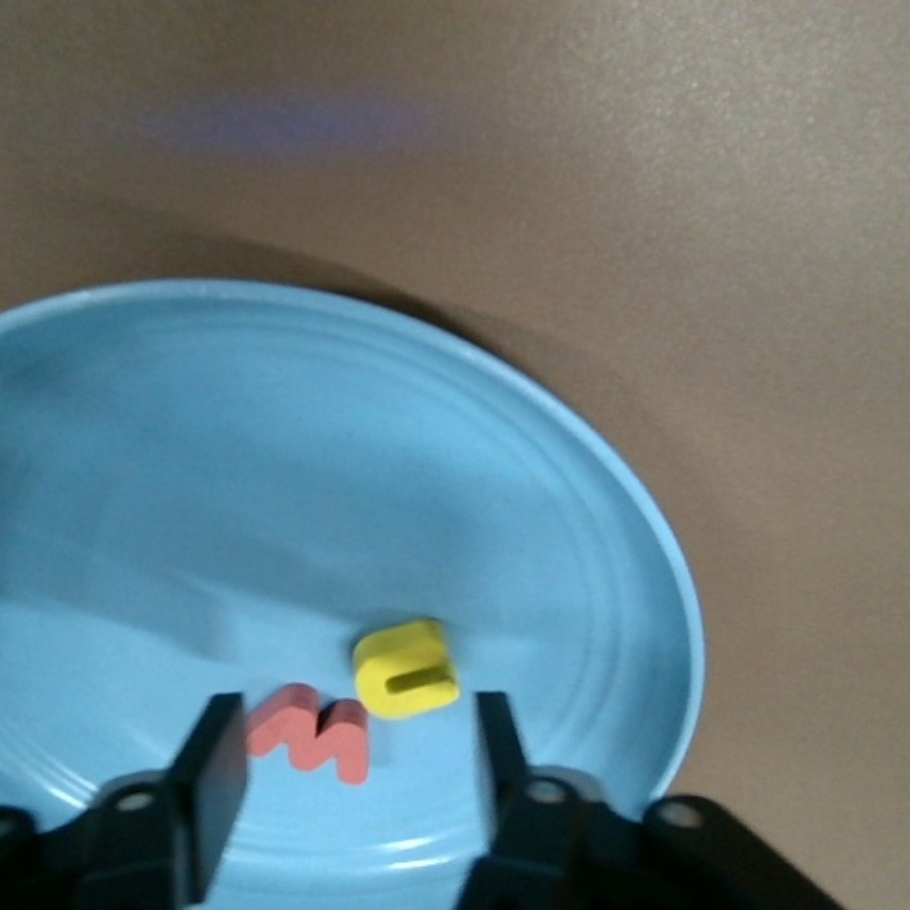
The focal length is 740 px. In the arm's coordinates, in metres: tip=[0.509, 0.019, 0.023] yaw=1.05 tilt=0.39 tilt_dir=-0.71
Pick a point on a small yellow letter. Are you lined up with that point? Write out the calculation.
Small yellow letter: pixel (404, 670)
Where the gripper would land: (364, 695)
Error right in the image: about 0.010 m
Error up in the image: about 0.005 m
Image right, in the arm's axes = (cos(yaw), sin(yaw)) = (cos(1.05), sin(1.05)) = (0.498, 0.867)
Image up, in the arm's axes = (-sin(yaw), cos(yaw)) = (-0.867, 0.498)
Move = error right * image right + error up * image up = 0.010 * (0.498, 0.867) + 0.005 * (-0.867, 0.498) = (0.001, 0.011) m
Goal = tip + move = (0.509, 0.019) + (0.001, 0.011) = (0.510, 0.030) m
Length of the move = sqrt(0.001^2 + 0.011^2) = 0.011 m
Lined up (within 0.02 m)? 0.011 < 0.02, so yes
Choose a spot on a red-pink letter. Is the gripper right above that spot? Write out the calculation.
Red-pink letter: pixel (311, 730)
Where the gripper would land: (364, 695)
Error right in the image: about -0.015 m
Error up in the image: about -0.021 m
Image right, in the arm's axes = (cos(yaw), sin(yaw)) = (cos(1.05), sin(1.05)) = (0.498, 0.867)
Image up, in the arm's axes = (-sin(yaw), cos(yaw)) = (-0.867, 0.498)
Move = error right * image right + error up * image up = -0.015 * (0.498, 0.867) + (-0.021) * (-0.867, 0.498) = (0.011, -0.023) m
Goal = tip + move = (0.509, 0.019) + (0.011, -0.023) = (0.520, -0.004) m
Length of the move = sqrt(0.011^2 + (-0.023)^2) = 0.025 m
Lined up (within 0.02 m)? 0.025 >= 0.02, so no
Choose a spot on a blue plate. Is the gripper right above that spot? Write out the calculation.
Blue plate: pixel (84, 491)
Where the gripper would land: (364, 695)
Error right in the image: about -0.061 m
Error up in the image: about 0.048 m
Image right, in the arm's axes = (cos(yaw), sin(yaw)) = (cos(1.05), sin(1.05)) = (0.498, 0.867)
Image up, in the arm's axes = (-sin(yaw), cos(yaw)) = (-0.867, 0.498)
Move = error right * image right + error up * image up = -0.061 * (0.498, 0.867) + 0.048 * (-0.867, 0.498) = (-0.072, -0.029) m
Goal = tip + move = (0.509, 0.019) + (-0.072, -0.029) = (0.437, -0.010) m
Length of the move = sqrt((-0.072)^2 + (-0.029)^2) = 0.078 m
Lined up (within 0.02 m)? 0.078 >= 0.02, so no
